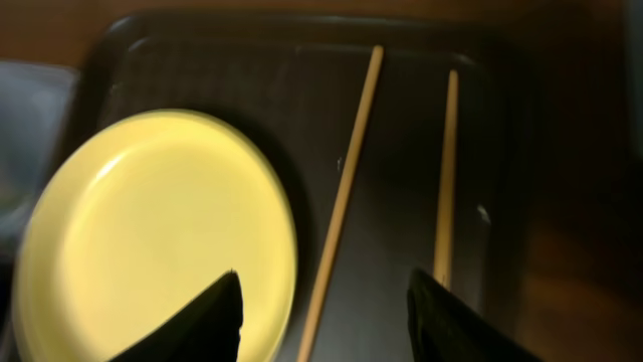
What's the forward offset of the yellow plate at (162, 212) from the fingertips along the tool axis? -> Roughly 110 millimeters
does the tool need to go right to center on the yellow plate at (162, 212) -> Nope
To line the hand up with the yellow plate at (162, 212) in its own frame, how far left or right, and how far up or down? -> 102 millimeters to the left / 36 millimeters down
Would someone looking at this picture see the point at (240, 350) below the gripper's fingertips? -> Yep
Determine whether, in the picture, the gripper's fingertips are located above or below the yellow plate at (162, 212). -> Below
